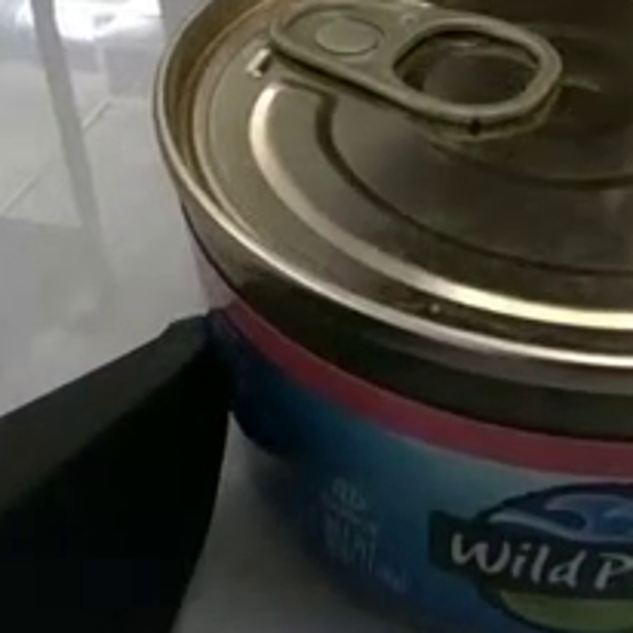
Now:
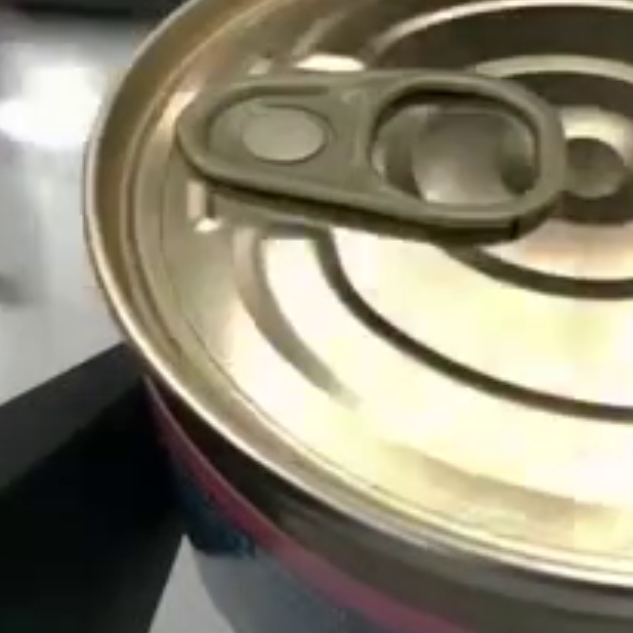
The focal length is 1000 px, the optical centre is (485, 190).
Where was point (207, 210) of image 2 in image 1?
moved
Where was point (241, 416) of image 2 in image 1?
moved
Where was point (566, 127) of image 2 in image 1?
moved
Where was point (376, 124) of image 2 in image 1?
moved
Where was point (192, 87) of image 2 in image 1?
moved
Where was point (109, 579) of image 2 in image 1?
on the gripper
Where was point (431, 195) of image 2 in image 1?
moved
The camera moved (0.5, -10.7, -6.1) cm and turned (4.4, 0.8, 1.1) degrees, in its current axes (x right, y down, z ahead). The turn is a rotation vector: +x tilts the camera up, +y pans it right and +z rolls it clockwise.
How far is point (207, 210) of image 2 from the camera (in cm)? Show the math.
Same point in image 1: it moved, so can't triangulate
Depth ≈ 7.8 cm
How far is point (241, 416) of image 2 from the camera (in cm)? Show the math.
Same point in image 1: it moved, so can't triangulate
Depth ≈ 6.5 cm
